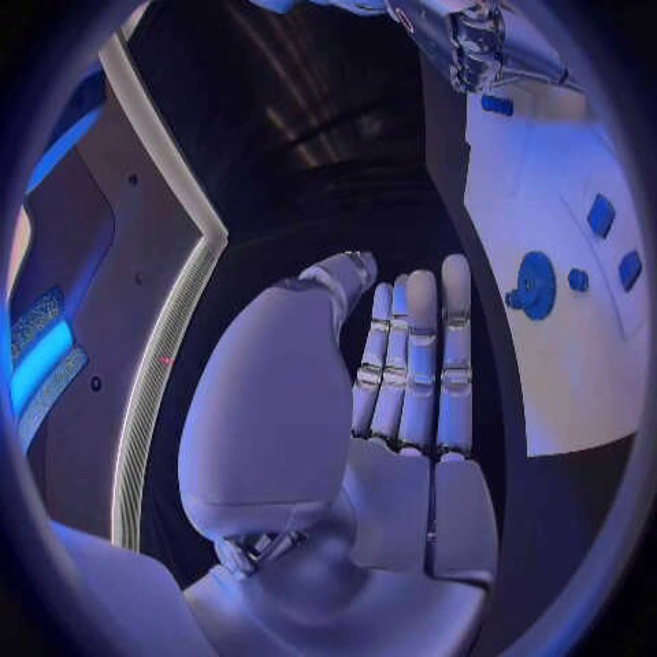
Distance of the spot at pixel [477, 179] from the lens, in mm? Approx. 230 mm
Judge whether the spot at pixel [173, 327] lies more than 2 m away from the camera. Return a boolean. False
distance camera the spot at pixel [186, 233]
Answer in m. Approx. 1.214 m
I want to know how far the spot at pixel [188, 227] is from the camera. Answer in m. Approx. 1.219 m
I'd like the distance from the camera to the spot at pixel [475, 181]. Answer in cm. Approx. 23.7 cm
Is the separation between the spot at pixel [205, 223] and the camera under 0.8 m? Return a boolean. False
